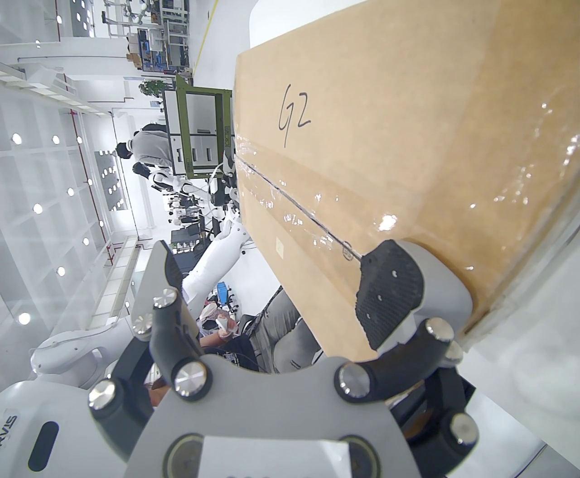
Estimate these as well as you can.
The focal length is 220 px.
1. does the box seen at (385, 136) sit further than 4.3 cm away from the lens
Yes
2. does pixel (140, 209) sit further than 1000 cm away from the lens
No
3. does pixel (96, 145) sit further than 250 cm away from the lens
Yes
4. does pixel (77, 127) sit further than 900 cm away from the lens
No
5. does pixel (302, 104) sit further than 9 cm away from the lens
Yes
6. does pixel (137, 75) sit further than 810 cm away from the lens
No
